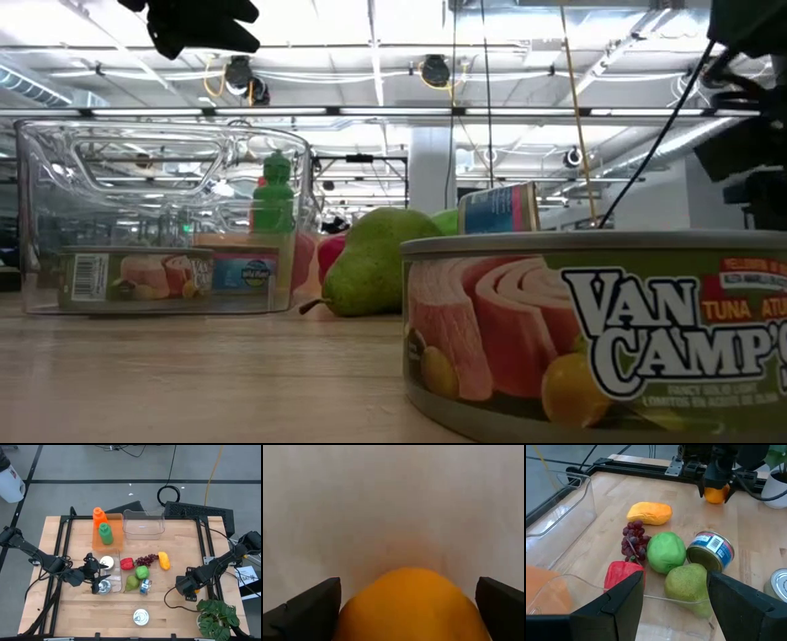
the orange at (x=407, y=617) distance from lens: 3.2 inches.
Euclidean the orange at (x=407, y=617)–the point at (x=440, y=547): 1.9 inches.
distance the point at (x=307, y=581) to the point at (x=334, y=499): 2.1 inches.
the point at (x=440, y=547) distance from viewpoint: 4.6 inches.
measured depth of the point at (x=408, y=612): 3.2 inches.
distance from the point at (x=495, y=617) to the point at (x=368, y=604): 2.1 inches.
